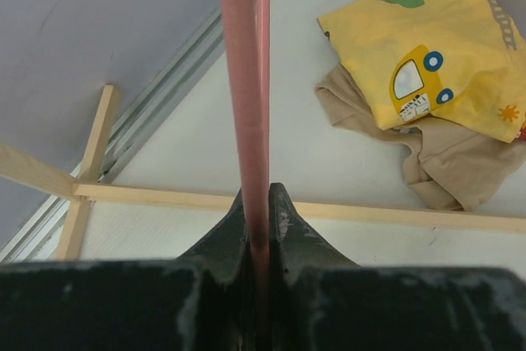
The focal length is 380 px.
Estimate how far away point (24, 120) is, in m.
0.385
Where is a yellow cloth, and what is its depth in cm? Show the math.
Position in the image: (427, 42)
Opposite edges: (369, 105), (514, 23)
Span in the image = sqrt((514 - 369)**2 + (105 - 23)**2) = 167 px
Actual span ~ 16.2 cm
Depth = focal length * actual span / span in the image = 380 * 16.2 / 167 = 36.9 cm
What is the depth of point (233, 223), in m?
0.101
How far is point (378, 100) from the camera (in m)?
0.381
